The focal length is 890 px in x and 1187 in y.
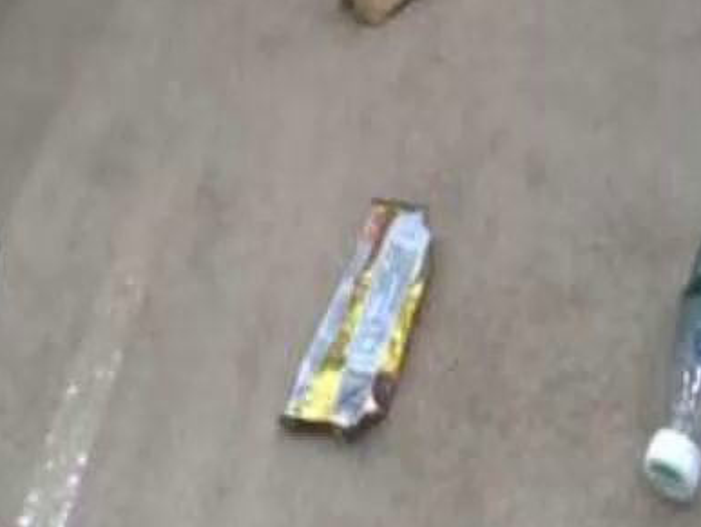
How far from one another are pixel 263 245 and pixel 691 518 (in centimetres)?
38.2

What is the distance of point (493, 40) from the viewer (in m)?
0.907

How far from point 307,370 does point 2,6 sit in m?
0.725

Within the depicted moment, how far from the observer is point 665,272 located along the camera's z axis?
0.684 m

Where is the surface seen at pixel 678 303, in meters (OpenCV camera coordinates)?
(0.239, 0.021, 0.666)

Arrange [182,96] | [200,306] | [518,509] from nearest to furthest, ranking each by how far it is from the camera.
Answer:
[518,509] < [200,306] < [182,96]

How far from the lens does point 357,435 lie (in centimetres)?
63.7

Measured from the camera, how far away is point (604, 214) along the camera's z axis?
2.401 feet

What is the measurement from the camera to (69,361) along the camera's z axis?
729 millimetres

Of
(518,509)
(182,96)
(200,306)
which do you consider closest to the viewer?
(518,509)

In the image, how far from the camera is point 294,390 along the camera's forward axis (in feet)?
2.159

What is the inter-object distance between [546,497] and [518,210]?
8.74 inches

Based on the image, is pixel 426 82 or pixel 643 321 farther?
pixel 426 82

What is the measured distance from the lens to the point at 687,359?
1.916 feet

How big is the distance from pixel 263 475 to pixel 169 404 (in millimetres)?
100

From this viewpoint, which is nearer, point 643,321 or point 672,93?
point 643,321

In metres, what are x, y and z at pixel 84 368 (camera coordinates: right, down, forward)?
(-0.222, 0.065, 0.721)

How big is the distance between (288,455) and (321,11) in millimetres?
485

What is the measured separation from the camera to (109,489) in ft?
2.109

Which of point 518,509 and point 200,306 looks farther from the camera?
point 200,306

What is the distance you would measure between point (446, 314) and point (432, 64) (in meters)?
0.274

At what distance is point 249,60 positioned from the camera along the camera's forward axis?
3.161 feet

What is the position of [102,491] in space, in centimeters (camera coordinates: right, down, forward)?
(-18.4, 12.6, 64.1)
